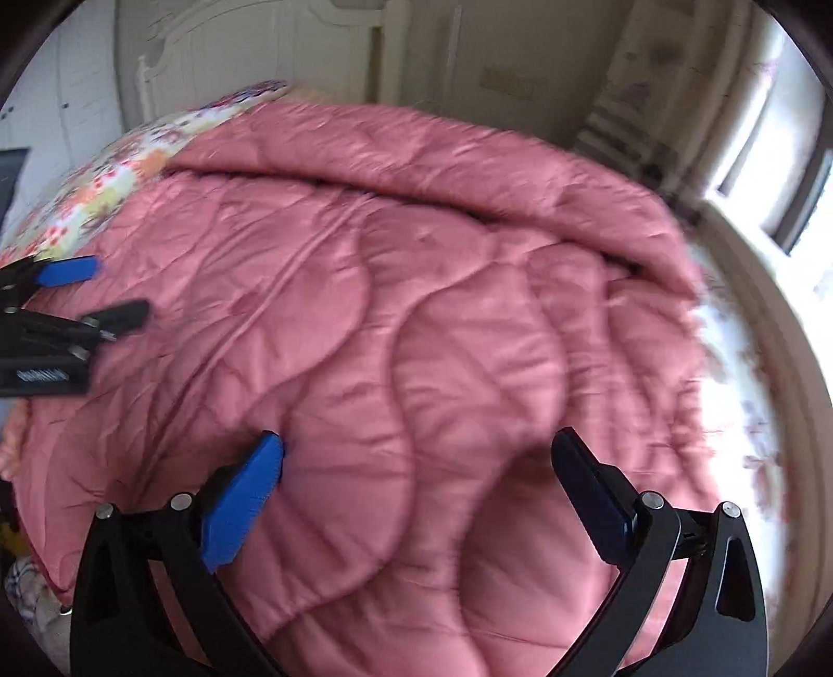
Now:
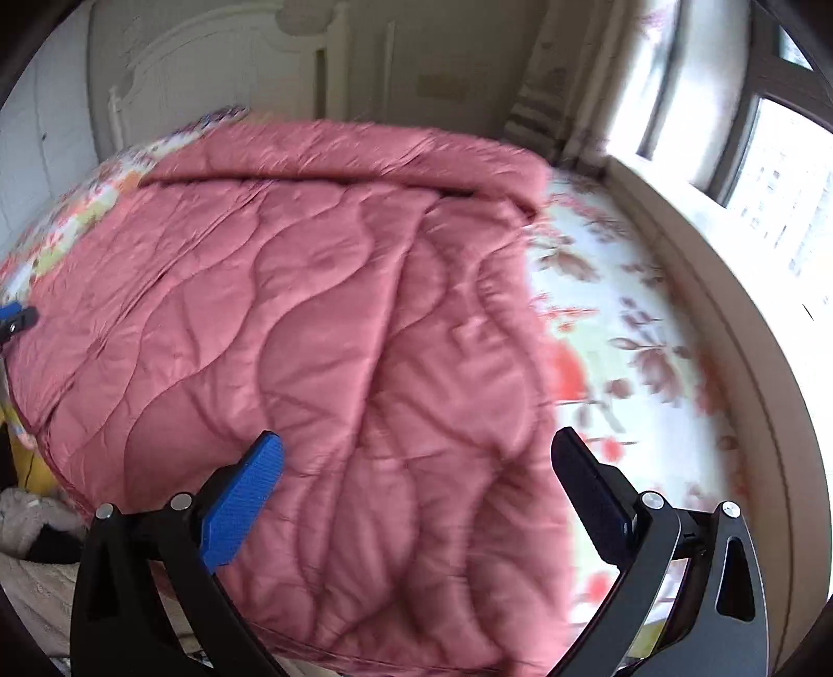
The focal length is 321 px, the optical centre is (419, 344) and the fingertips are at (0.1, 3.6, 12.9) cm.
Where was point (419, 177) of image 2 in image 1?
[581, 232]
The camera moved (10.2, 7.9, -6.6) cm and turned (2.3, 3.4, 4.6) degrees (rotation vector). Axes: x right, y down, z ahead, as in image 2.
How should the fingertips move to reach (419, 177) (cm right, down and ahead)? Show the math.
In image 1: (581, 232)
Lens distortion: too large to triangulate
Depth by eye ≈ 28.5 cm
Right of the camera ≈ 0.0 cm
Down from the camera ≈ -16.3 cm
Offset = (right, down, depth) − fingertips = (0.0, -16.3, 28.5) − (0.1, 3.6, 12.9) = (-0.1, -19.9, 15.6) cm
Would closing now pinch that exact spot? no
